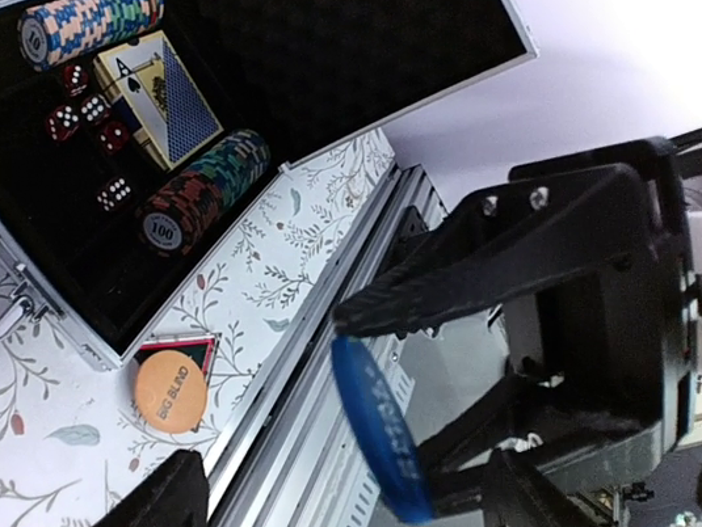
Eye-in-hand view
### Report the depth value at the spot at pixel x=175, y=182. Use a full sentence.
The range from the camera to the spot at pixel x=175, y=182 is 249 millimeters.

### Check whether the distance from the camera to the spot at pixel x=549, y=143 exceeds 260 millimeters.
yes

### For this image, is the spot at pixel x=351, y=261 less than 710 millimeters away from the camera?
yes

### State how much farther from the camera the spot at pixel x=11, y=310 is than the spot at pixel x=572, y=400. Use a full sentence.
The difference in camera distance, the spot at pixel x=11, y=310 minus the spot at pixel x=572, y=400, is 40 millimeters.

### Depth reading at the spot at pixel x=640, y=289? Use a full sentence.
The scene depth at the spot at pixel x=640, y=289 is 100 millimeters.

